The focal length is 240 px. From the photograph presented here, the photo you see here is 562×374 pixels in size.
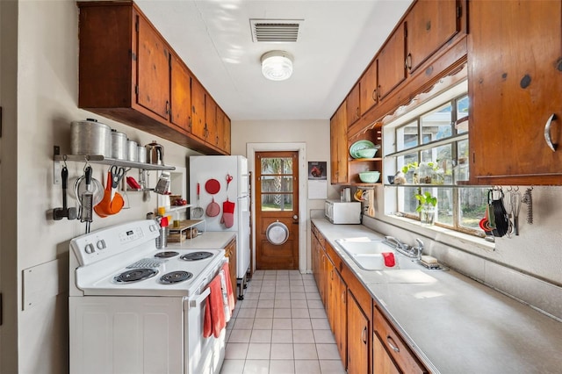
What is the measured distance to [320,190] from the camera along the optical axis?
3.97 meters

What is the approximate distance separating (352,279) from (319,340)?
1086 mm

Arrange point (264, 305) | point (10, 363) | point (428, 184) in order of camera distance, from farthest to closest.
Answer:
point (264, 305) → point (428, 184) → point (10, 363)

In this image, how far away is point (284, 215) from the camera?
4113mm

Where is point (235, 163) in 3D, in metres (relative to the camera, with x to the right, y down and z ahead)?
(-0.58, -0.30, 3.11)

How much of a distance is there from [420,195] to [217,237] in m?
2.09

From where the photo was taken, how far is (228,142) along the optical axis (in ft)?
12.6

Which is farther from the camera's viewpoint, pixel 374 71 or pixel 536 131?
pixel 374 71

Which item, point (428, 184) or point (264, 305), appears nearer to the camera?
point (428, 184)

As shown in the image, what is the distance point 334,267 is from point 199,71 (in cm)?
218

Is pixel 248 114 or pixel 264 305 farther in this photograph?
pixel 248 114

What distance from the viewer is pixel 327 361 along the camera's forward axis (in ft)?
6.72

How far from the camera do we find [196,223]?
2.76 m

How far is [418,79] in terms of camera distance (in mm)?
1374

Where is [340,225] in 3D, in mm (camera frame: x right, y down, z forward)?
(794, 512, 3273)

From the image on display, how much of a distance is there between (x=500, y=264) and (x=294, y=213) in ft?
9.90

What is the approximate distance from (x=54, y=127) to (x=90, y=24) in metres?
0.66

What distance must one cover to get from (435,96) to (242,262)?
269 centimetres

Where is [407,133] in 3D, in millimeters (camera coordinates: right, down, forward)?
(1293, -542, 2490)

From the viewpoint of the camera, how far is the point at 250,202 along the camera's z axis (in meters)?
3.94

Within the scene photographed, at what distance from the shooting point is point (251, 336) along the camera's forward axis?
237 cm

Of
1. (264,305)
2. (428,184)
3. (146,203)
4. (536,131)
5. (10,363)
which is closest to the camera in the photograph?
(536,131)

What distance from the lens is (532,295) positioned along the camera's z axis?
3.46 feet
